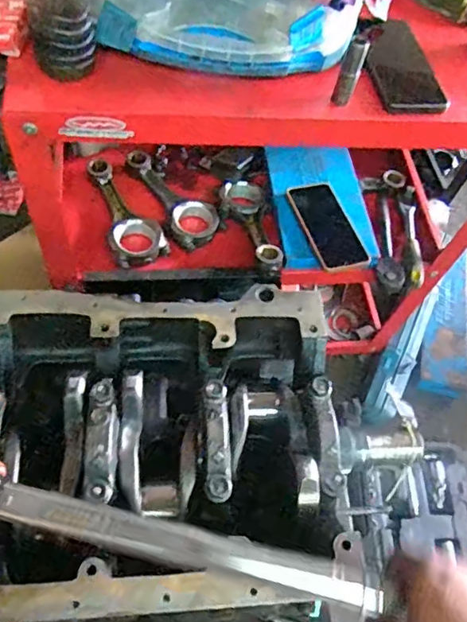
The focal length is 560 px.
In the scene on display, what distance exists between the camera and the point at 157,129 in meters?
0.601

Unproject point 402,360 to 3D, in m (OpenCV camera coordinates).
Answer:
(0.358, 0.106, 1.182)

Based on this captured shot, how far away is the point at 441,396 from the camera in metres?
1.241

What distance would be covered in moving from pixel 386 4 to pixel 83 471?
0.647 m

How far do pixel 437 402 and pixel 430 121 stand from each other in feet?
2.451

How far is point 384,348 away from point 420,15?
65.8cm

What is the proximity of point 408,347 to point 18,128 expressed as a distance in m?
0.906

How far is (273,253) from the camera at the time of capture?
0.847 m

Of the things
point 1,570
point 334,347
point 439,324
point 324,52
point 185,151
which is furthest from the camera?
point 439,324

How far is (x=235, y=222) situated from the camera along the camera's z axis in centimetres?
93.1

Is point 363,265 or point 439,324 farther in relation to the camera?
point 439,324

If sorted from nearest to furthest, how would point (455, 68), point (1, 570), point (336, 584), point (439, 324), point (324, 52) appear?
1. point (336, 584)
2. point (1, 570)
3. point (324, 52)
4. point (455, 68)
5. point (439, 324)

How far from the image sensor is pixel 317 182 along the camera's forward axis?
0.937m

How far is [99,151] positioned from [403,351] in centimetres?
72.8

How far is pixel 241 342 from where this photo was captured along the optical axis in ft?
1.860

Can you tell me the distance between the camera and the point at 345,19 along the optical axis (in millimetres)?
609

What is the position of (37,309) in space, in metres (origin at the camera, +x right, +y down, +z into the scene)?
(-0.189, -0.002, 0.542)

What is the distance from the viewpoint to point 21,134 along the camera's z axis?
1.893ft

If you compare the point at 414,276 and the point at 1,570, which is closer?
the point at 1,570

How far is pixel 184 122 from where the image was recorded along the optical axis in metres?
0.612

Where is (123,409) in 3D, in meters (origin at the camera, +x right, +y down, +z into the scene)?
(-0.099, 0.088, 0.502)

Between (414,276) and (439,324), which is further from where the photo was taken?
(439,324)

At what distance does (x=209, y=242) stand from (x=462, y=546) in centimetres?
74.6
